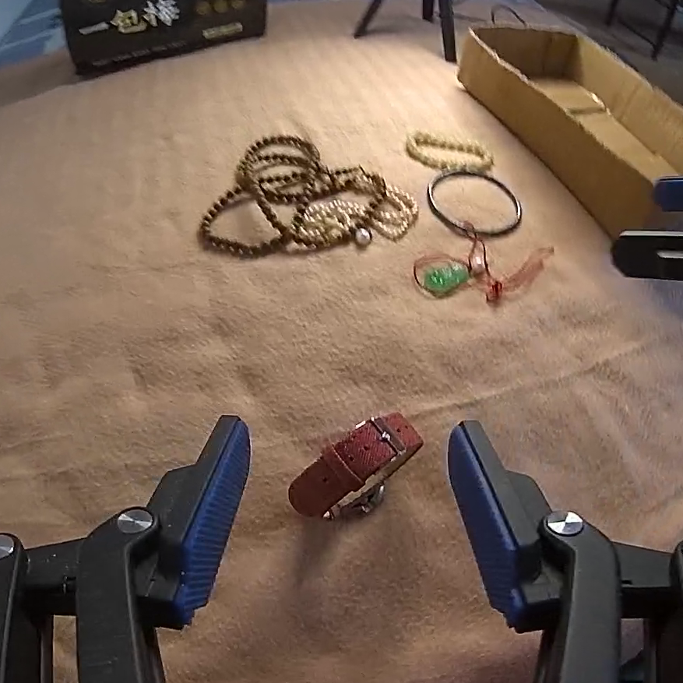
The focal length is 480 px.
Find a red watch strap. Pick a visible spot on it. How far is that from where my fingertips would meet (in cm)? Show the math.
Where the fingertips would meet: at (343, 433), depth ~ 13.1 cm
Red watch strap: at (352, 461), depth ~ 17.8 cm
Ahead = object depth - fingertip depth = 17.8 - 13.1 = 4.7 cm
Right of the fingertips ~ 0.3 cm
Down from the fingertips ~ 2.4 cm
Distance = sqrt(ahead**2 + right**2 + down**2) = sqrt(4.7**2 + 0.3**2 + 2.4**2) = 5.3 cm
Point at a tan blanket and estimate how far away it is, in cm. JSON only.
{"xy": [40, 345], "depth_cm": 25.2}
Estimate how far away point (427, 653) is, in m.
0.173
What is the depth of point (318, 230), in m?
0.311
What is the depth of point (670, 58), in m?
1.504
